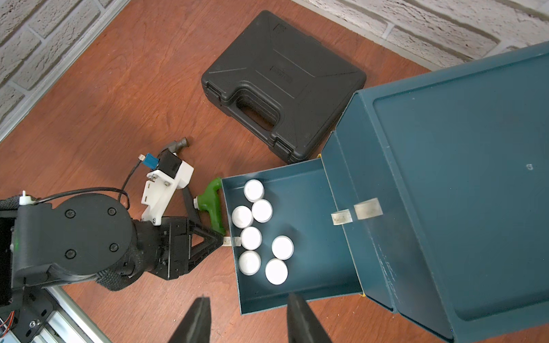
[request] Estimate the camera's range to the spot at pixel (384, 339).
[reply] About 35.0 centimetres.
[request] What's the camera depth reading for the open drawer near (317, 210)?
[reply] About 39.7 centimetres.
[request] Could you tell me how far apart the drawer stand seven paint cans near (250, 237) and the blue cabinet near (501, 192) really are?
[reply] About 27.7 centimetres.
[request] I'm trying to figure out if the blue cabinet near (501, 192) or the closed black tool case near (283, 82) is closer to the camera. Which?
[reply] The blue cabinet.
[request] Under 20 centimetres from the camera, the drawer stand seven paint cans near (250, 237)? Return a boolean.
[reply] False
